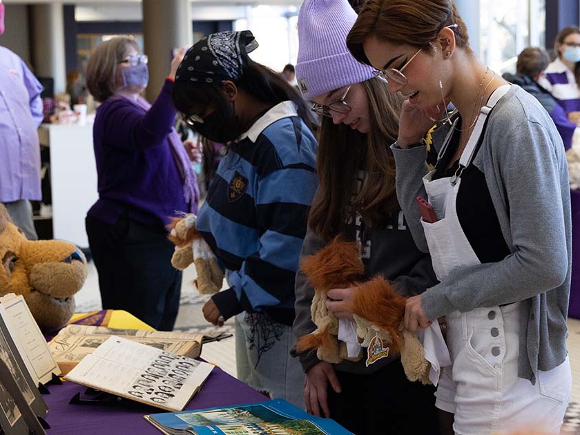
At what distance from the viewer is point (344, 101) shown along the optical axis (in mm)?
1718

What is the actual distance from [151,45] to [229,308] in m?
8.63

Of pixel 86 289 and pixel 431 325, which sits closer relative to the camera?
pixel 431 325

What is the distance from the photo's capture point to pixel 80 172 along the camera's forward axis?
676 cm

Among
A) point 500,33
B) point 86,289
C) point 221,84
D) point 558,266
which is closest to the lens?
point 558,266

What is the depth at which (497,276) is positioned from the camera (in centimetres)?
132

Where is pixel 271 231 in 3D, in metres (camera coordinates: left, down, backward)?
(0.04, 0.03, -1.93)

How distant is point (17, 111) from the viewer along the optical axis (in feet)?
11.5

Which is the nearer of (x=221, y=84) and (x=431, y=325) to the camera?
(x=431, y=325)

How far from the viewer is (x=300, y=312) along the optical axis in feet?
5.82

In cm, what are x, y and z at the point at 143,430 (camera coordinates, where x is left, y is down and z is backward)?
(26, 38, -147)

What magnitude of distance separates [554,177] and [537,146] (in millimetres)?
56

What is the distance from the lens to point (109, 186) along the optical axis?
313 centimetres

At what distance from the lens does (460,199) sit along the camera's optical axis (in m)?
1.39

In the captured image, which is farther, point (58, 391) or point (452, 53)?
point (58, 391)

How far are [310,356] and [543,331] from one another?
55cm

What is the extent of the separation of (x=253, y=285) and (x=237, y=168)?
30cm

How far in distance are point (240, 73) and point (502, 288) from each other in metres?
0.99

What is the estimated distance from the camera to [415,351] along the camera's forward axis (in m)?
1.48

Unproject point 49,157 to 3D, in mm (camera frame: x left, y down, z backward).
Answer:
(2114, -531, -7202)

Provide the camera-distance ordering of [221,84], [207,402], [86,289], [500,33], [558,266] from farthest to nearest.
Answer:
[500,33] > [86,289] > [221,84] > [207,402] > [558,266]

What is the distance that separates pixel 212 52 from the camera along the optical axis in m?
2.03

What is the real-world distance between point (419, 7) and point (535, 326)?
1.86ft
